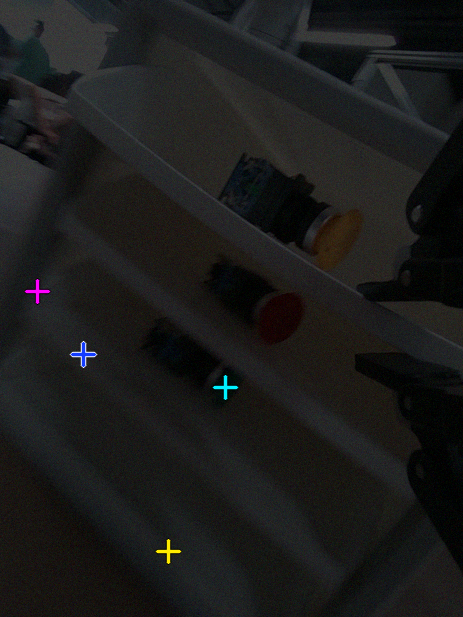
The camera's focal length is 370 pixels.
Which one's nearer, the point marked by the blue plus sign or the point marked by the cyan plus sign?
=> Pretty sure it's the point marked by the blue plus sign.
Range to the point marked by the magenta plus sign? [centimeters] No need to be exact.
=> It's about 25 cm away.
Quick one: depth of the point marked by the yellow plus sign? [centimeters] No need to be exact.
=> Somewhere near 23 cm.
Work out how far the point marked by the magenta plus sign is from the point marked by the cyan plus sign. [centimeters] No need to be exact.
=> Around 15 cm, point to point.
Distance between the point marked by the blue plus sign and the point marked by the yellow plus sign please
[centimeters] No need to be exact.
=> Estimated: 13 cm.
